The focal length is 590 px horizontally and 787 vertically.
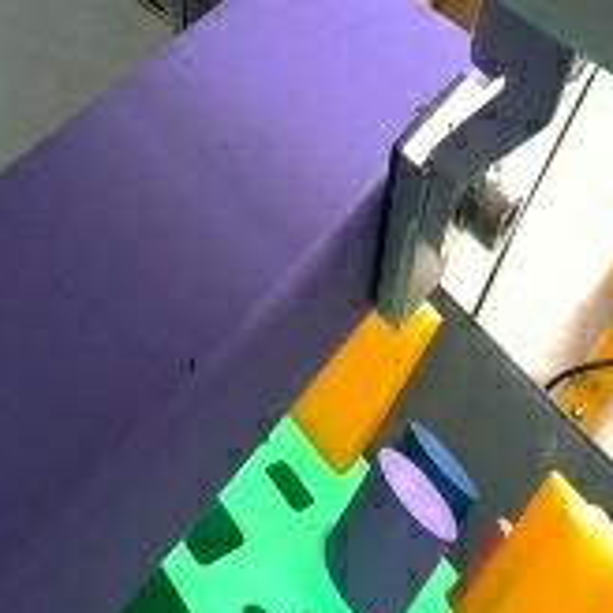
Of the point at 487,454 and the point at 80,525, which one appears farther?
the point at 487,454

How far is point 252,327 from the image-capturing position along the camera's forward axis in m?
0.101

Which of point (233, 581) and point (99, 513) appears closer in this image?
point (99, 513)

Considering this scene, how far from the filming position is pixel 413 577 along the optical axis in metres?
0.288

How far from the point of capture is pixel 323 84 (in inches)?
4.98

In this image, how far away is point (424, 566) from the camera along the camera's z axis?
288 millimetres

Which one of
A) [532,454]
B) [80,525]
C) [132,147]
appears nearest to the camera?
[80,525]

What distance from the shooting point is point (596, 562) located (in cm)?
25.1

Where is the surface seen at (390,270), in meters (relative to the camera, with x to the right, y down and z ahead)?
(0.018, -0.006, 0.124)

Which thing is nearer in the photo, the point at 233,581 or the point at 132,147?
the point at 132,147

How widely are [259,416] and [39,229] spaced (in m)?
0.050

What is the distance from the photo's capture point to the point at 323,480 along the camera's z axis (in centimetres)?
36.6

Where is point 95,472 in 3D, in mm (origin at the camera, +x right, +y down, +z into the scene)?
(-32, 19, 86)

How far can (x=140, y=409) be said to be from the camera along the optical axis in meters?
0.091

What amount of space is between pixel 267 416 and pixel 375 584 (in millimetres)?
193

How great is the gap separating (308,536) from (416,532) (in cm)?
6.1

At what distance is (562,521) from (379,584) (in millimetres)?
87

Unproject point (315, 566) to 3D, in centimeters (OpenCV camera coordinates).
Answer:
(0.5, 9.9, 29.7)

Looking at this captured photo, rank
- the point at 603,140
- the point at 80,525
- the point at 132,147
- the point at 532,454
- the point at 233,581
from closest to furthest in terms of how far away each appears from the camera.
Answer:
the point at 80,525 < the point at 132,147 < the point at 233,581 < the point at 532,454 < the point at 603,140

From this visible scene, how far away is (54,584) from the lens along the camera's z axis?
85 millimetres

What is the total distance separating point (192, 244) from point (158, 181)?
1.4 cm

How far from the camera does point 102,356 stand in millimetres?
95

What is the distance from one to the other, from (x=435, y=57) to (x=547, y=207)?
52.3cm
